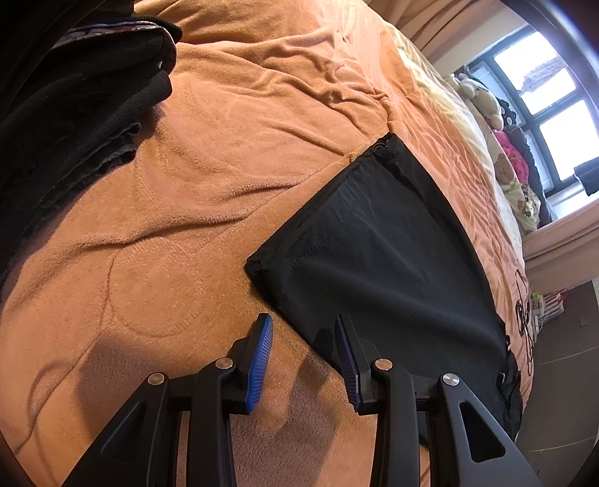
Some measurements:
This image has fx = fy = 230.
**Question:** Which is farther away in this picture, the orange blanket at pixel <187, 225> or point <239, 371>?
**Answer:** orange blanket at pixel <187, 225>

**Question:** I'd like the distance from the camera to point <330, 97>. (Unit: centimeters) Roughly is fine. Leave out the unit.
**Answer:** 23

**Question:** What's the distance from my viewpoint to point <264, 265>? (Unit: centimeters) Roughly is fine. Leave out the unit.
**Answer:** 13

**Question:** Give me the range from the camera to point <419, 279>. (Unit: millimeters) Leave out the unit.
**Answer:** 193

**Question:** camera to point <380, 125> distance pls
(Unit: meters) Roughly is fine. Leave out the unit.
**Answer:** 0.26

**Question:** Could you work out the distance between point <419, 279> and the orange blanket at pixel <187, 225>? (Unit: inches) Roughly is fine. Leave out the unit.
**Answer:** 8

